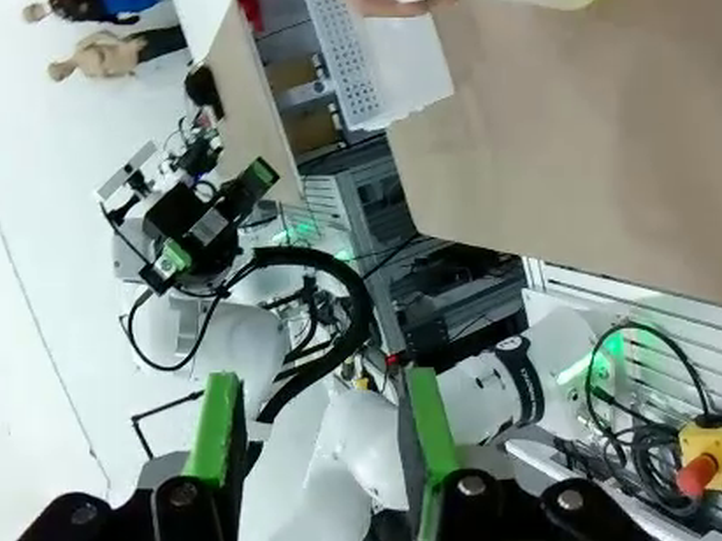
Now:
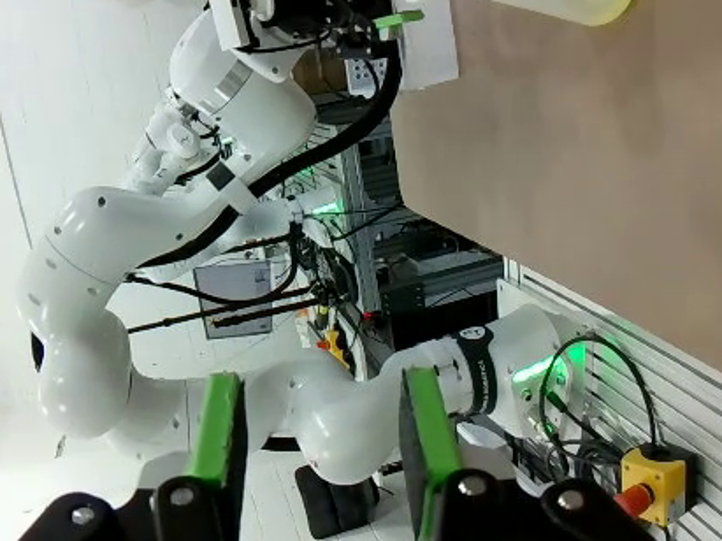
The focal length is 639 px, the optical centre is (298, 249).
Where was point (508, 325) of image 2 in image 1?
[542, 331]
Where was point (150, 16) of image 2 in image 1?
[129, 103]
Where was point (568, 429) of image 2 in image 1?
[619, 420]
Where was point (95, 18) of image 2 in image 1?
[76, 111]
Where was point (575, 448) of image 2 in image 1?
[629, 437]
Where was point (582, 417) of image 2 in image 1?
[630, 406]
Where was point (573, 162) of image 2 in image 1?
[582, 149]
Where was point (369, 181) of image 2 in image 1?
[374, 225]
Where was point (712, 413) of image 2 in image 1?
out of view
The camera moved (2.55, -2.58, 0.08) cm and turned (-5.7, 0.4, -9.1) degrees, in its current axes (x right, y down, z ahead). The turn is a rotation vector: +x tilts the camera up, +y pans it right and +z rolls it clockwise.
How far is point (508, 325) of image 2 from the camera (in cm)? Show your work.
In image 1: (542, 331)
Lens distortion: too large to triangulate
Depth by eye ~ 85.3 cm
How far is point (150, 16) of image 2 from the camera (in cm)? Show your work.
In image 1: (129, 103)
Lens distortion: too large to triangulate
Depth by eye ~ 427.0 cm
